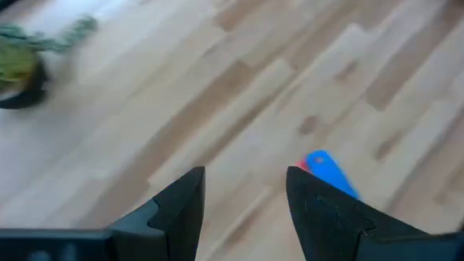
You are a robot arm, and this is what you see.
Seen from the gripper's frame, the fingertips reach the small potted plant at x=7, y=76 by moving 0.274m left, 0.014m up and 0.217m forward.
